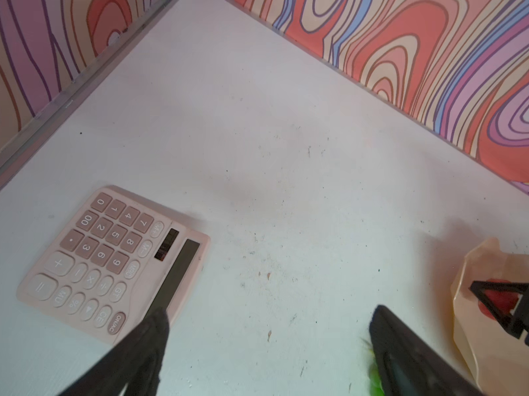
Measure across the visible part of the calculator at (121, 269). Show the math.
Real size ~ 14.7 cm
Opposite edges: (57, 236), (184, 302)
Size in the image = sqrt((184 - 57)**2 + (302 - 236)**2) = 143 px
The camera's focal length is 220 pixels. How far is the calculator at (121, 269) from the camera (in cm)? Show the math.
Depth = focal length * real size / size in the image = 220 * 14.7 / 143 = 22.6 cm
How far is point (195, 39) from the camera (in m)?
0.38
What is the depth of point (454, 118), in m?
0.51
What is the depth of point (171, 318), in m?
0.21
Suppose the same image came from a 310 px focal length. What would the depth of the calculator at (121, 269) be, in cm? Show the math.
Depth = focal length * real size / size in the image = 310 * 14.7 / 143 = 31.9 cm
